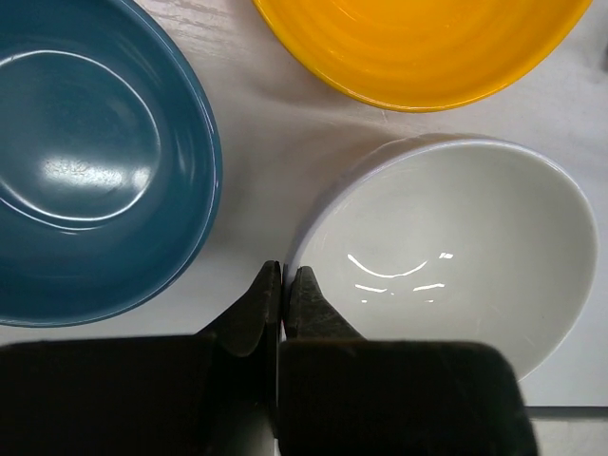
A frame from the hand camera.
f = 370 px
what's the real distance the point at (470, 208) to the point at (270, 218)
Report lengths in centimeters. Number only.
8.9
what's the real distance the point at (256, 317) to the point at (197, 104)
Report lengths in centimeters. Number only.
6.7
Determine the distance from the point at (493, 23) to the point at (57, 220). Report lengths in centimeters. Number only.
18.4
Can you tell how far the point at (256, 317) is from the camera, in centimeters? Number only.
9.2
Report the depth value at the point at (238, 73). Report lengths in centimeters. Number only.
14.9
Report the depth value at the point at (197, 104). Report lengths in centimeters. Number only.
11.3
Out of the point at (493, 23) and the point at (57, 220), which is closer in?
point at (493, 23)
